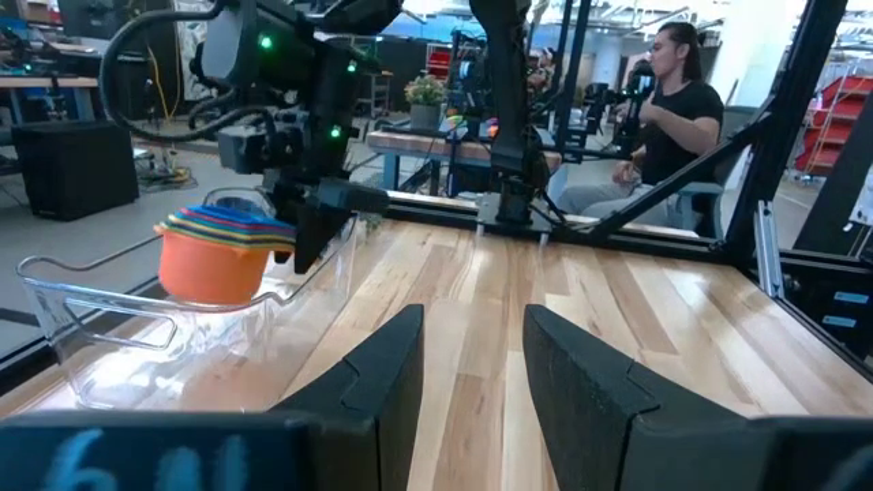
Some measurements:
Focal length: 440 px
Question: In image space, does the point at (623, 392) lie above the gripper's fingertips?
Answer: no

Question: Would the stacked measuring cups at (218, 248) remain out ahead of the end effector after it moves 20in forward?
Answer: no

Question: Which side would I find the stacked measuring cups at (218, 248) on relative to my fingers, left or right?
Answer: left

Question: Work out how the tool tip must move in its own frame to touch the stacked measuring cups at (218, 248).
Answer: left 7.2in, down 2.4in and forward 8.8in

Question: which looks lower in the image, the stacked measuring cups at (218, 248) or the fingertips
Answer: the fingertips

